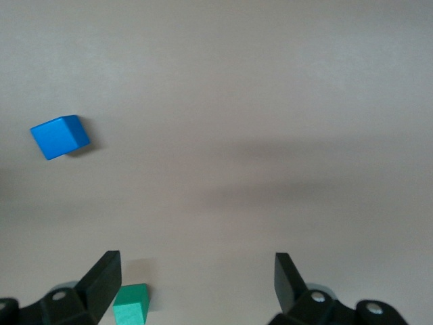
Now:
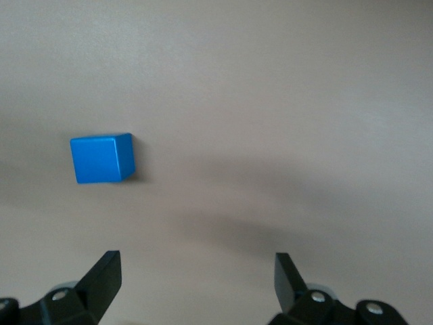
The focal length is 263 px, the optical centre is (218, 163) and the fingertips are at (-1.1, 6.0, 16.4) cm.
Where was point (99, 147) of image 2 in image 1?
[53, 128]
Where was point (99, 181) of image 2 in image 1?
[63, 153]
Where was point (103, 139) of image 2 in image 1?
[54, 121]
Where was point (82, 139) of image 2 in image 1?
[39, 126]
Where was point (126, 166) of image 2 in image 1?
[81, 140]
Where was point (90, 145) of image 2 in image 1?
[46, 129]
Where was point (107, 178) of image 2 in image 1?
[69, 150]
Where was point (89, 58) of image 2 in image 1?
[22, 67]
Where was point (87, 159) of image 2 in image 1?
[48, 139]
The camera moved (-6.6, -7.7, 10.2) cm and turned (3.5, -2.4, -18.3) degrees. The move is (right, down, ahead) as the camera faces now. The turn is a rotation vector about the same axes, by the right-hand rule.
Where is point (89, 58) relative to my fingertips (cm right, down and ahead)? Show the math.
In image 1: (22, 67)
Lens distortion: small, but the shift is too small to rely on once the turn is undone
Depth by eye ≈ 30.1 cm
Right of the camera ≈ -14.9 cm
Down from the camera ≈ -12.2 cm
From the fingertips = (right, down, depth) − fingertips = (-14.9, -12.2, 30.1) − (-1.1, 6.0, 16.4) = (-13.8, -18.2, 13.7) cm
If I closed now, would that point be between the fingertips? no
